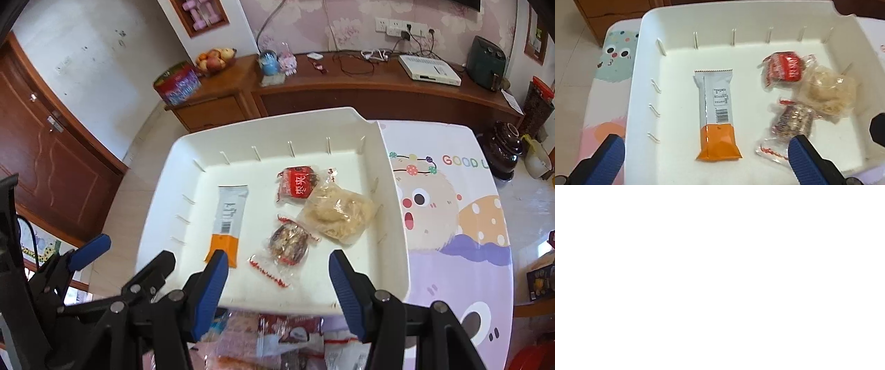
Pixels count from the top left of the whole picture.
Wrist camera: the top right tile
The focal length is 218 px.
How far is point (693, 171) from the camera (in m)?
0.246
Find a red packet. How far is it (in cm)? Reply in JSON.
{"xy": [786, 67], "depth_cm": 28.7}
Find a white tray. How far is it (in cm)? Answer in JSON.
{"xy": [642, 86], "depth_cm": 24.5}
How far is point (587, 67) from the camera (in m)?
1.195
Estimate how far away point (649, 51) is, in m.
0.284
